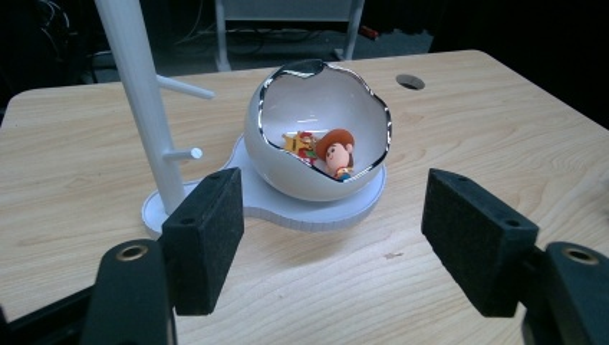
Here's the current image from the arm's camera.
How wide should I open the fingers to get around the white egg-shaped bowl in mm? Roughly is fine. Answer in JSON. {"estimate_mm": 126}
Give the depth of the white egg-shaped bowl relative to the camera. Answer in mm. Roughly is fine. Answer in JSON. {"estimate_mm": 328}
